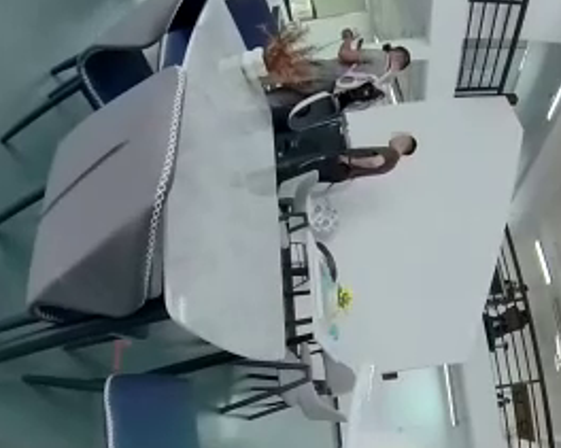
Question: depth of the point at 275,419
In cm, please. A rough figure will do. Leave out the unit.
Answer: 258

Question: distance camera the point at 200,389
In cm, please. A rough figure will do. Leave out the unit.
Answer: 182

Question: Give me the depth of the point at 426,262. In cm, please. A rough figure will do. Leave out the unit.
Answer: 356

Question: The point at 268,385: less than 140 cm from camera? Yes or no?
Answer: no

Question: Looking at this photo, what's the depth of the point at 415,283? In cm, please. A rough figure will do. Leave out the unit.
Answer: 347

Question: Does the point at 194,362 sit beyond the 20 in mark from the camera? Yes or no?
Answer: yes

